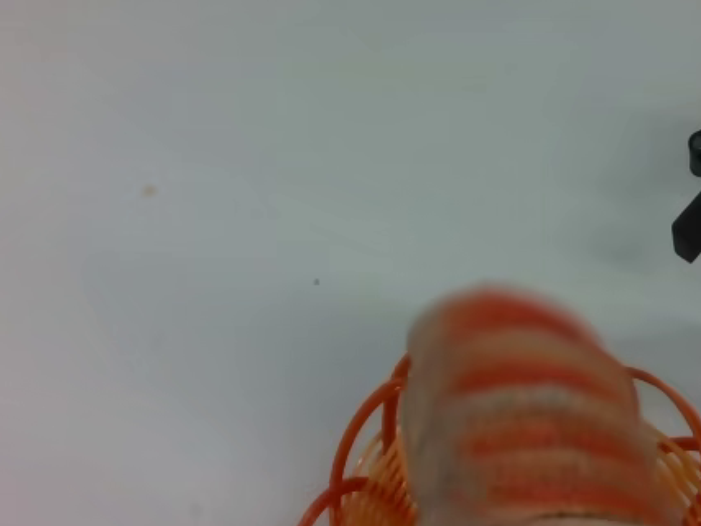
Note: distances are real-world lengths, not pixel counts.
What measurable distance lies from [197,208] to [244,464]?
111 millimetres

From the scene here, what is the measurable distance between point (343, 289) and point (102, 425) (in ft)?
0.309

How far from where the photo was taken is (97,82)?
42.8 centimetres

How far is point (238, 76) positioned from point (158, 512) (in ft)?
0.669

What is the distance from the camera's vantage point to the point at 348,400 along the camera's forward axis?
32.6 centimetres

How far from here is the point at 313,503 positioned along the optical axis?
301mm

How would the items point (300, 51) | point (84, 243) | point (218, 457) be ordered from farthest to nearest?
point (300, 51), point (84, 243), point (218, 457)

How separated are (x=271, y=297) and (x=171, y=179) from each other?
0.072 metres

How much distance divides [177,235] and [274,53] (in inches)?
4.44

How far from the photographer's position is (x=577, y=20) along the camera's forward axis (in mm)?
460

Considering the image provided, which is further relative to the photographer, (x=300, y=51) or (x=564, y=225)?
(x=300, y=51)

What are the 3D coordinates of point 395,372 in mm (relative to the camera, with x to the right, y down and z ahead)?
(15, 36, 327)

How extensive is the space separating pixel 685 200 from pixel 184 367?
20.1 cm

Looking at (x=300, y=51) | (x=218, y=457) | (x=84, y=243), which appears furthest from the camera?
(x=300, y=51)

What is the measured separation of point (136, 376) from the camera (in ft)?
1.089

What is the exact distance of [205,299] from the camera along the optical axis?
353mm

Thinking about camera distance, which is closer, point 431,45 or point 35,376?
point 35,376

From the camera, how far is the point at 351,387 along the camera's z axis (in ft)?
1.080

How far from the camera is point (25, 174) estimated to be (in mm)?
392

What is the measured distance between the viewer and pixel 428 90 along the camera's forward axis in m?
0.427

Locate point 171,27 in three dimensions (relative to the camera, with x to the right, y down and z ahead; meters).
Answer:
(-0.081, -0.107, 0.454)

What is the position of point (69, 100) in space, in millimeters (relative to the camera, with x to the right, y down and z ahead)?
(-117, -68, 420)

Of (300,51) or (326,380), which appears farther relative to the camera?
(300,51)
